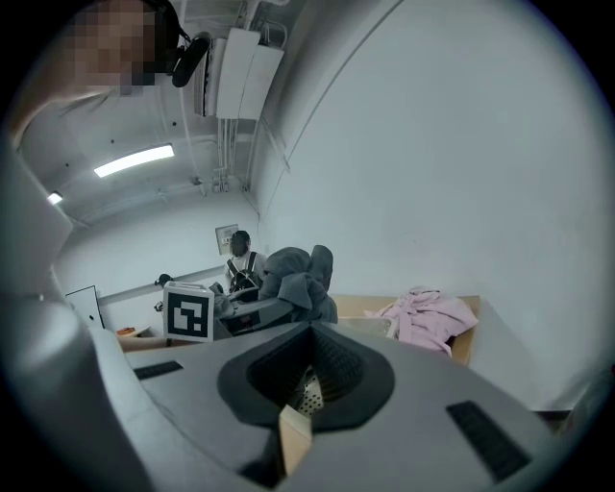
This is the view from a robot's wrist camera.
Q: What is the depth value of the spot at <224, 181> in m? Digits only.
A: 2.57
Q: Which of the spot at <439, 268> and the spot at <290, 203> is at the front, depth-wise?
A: spot at <439, 268>
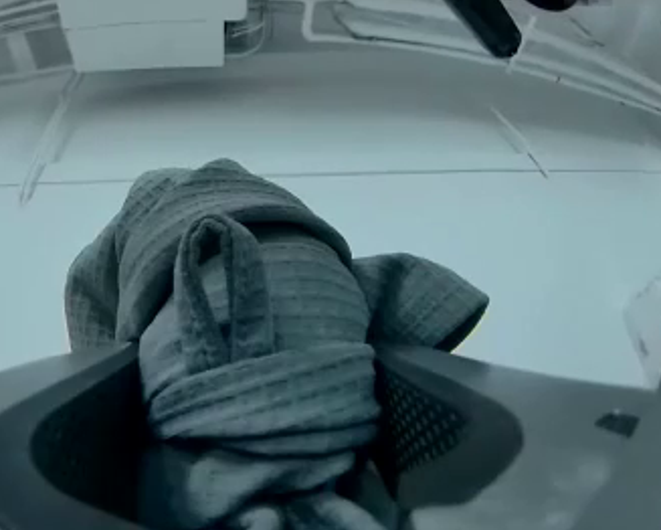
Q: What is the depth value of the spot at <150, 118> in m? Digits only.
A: 1.33
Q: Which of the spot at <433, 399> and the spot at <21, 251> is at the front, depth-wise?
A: spot at <433, 399>
